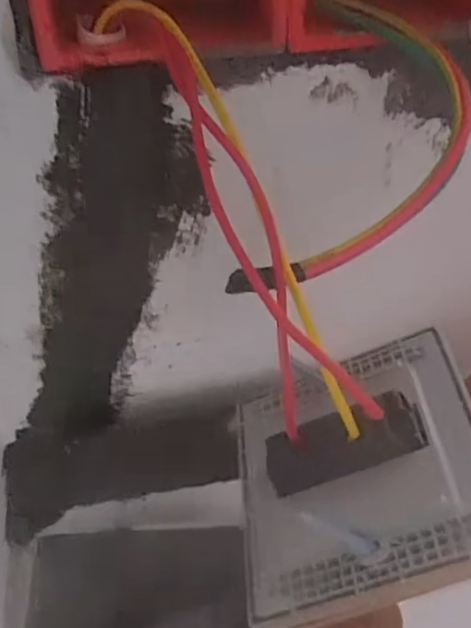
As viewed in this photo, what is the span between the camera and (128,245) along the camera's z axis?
0.271 metres

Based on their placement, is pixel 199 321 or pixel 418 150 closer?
pixel 418 150

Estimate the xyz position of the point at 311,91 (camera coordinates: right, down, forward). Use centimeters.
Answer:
(3.0, -8.8, 24.0)

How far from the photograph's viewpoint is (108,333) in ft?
0.996

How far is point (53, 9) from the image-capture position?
0.205 meters

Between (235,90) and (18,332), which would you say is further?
(18,332)

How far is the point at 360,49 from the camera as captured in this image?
0.758 feet

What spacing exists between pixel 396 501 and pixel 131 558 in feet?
0.795

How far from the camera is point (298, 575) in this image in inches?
7.88

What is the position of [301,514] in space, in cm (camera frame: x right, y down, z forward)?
(2.2, 6.5, 20.9)

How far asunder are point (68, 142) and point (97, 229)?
4.1cm

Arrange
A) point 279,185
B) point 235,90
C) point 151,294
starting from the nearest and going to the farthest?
point 235,90 < point 279,185 < point 151,294

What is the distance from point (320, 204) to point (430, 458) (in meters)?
0.123

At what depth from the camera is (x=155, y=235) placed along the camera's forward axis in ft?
0.889

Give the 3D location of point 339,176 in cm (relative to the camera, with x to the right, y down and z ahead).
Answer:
(4.5, -6.0, 26.9)

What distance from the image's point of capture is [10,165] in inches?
9.33

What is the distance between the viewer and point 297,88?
0.239m

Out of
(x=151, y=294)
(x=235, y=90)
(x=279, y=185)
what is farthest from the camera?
(x=151, y=294)

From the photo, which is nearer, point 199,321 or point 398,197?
point 398,197

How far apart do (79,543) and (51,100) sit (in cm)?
27.8

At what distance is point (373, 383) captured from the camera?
0.727 feet

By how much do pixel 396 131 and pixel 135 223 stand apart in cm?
11.7
